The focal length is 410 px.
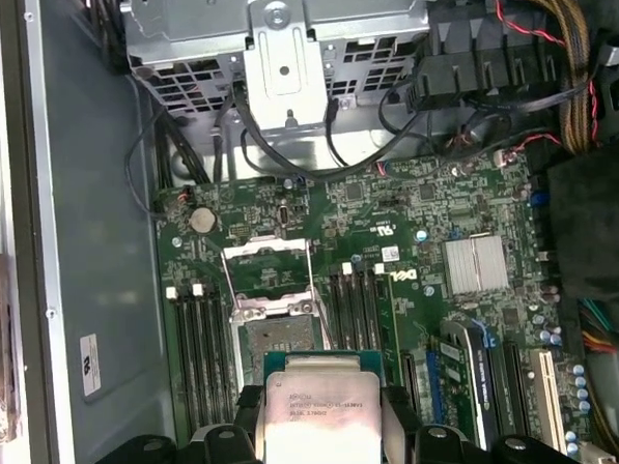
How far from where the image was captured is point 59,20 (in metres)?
0.222

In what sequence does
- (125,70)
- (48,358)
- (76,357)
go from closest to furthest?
(48,358)
(76,357)
(125,70)

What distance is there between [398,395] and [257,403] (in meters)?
0.050

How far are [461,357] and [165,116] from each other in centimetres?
28.8

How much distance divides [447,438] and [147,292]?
252 millimetres

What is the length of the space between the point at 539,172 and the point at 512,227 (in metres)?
0.046

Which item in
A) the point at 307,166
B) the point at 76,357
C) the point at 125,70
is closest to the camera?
the point at 76,357

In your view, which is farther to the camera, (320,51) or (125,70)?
(125,70)

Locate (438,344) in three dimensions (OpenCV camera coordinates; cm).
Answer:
(9.4, 8.2, 30.1)

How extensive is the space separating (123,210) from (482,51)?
0.260 metres

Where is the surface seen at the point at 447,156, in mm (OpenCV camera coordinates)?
(110, -60, 333)

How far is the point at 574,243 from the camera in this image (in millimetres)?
285

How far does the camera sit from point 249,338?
31.9 centimetres

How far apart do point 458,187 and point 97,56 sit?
0.279 meters

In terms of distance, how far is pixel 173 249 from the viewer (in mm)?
328

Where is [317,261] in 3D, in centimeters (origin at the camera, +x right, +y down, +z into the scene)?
(0.6, 2.4, 32.8)

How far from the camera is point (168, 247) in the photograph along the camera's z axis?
1.076 feet

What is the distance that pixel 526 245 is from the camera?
0.330m

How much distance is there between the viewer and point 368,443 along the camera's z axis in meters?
0.150

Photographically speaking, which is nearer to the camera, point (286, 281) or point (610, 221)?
point (610, 221)

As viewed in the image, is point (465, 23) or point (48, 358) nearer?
point (48, 358)

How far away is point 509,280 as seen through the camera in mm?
327

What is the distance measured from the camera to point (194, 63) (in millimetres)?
268
